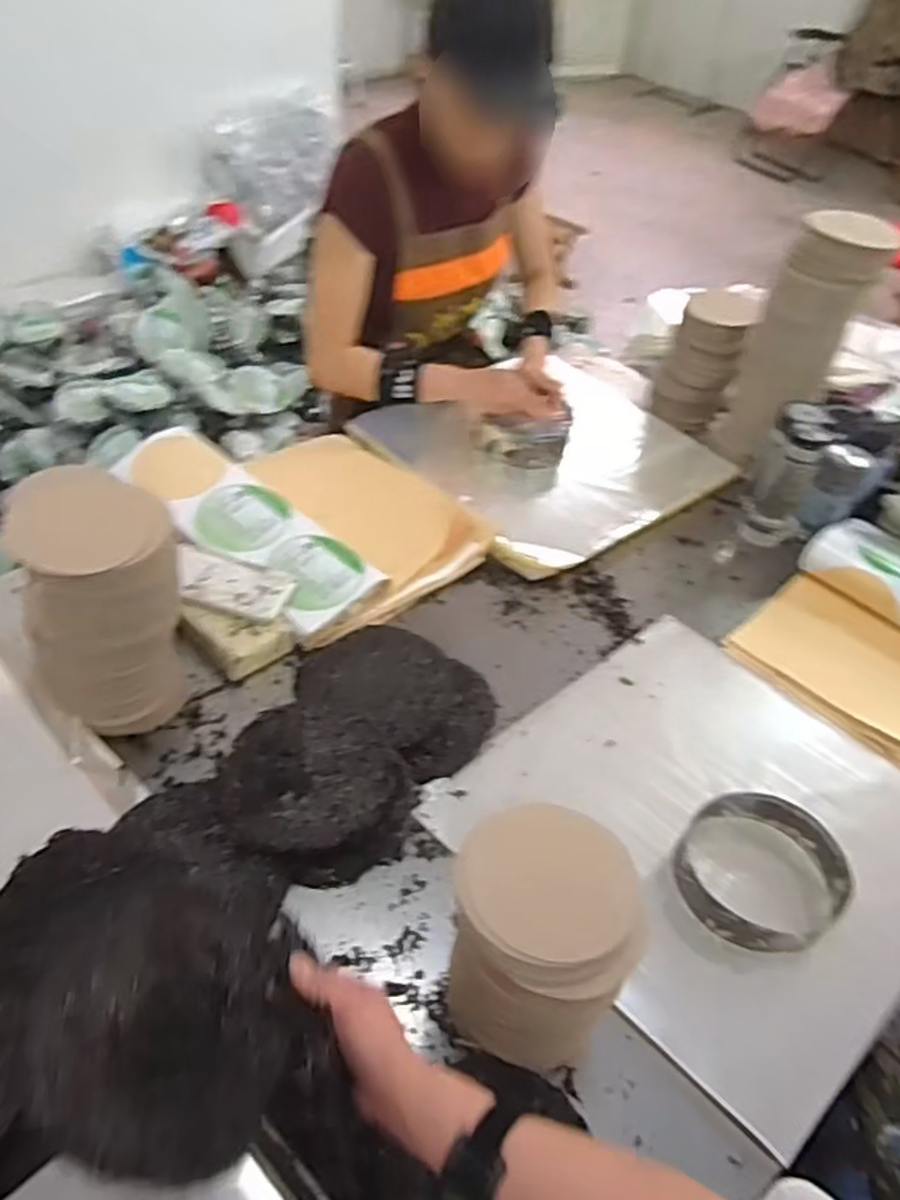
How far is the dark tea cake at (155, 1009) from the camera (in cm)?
57.2
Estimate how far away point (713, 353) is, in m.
1.405
